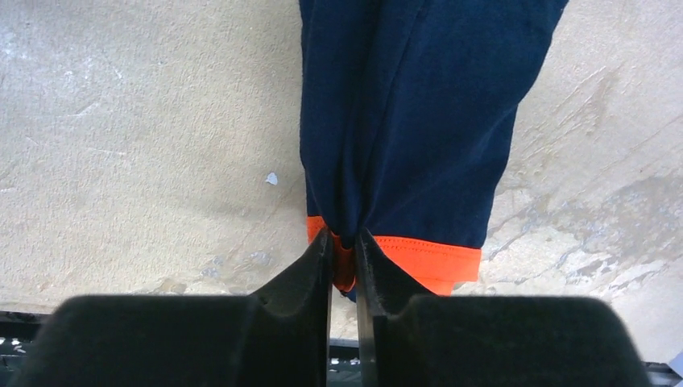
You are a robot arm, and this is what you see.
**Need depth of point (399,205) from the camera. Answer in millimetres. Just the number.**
157

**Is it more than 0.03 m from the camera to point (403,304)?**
yes

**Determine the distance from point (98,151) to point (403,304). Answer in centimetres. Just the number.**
12.5

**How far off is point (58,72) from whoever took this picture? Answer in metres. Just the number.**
0.114

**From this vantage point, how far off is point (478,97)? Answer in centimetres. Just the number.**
14.5

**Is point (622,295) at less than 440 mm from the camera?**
yes

